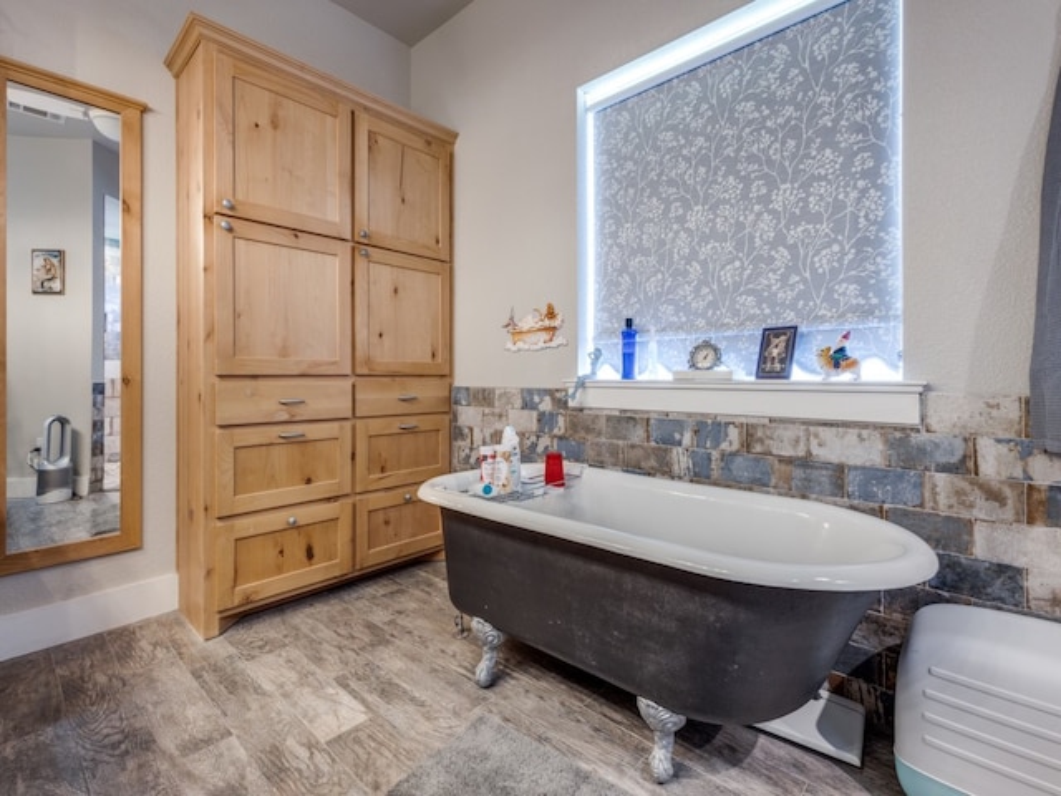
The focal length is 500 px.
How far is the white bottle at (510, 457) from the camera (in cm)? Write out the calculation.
Edge pixels: (509, 424), (509, 491)
Physical size: about 24.1 cm
Apparent size = 491 - 424 = 67 px
Distance = focal length * physical size / apparent size = 500 * 24.1 / 67 = 179.9 cm
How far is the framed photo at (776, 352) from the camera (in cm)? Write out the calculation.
Edge pixels: (780, 326), (772, 379)
Physical size: about 18.6 cm
Apparent size = sqrt((780 - 772)^2 + (379 - 326)^2) = 54 px
Distance = focal length * physical size / apparent size = 500 * 18.6 / 54 = 172.2 cm
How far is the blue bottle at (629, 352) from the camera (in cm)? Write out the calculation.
Edge pixels: (629, 317), (629, 380)
Physical size: about 26.5 cm
Apparent size = 380 - 317 = 63 px
Distance = focal length * physical size / apparent size = 500 * 26.5 / 63 = 210.3 cm
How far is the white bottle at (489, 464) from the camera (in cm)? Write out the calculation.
Edge pixels: (488, 444), (488, 483)
Physical size: about 13.7 cm
Apparent size = 483 - 444 = 39 px
Distance = focal length * physical size / apparent size = 500 * 13.7 / 39 = 175.6 cm
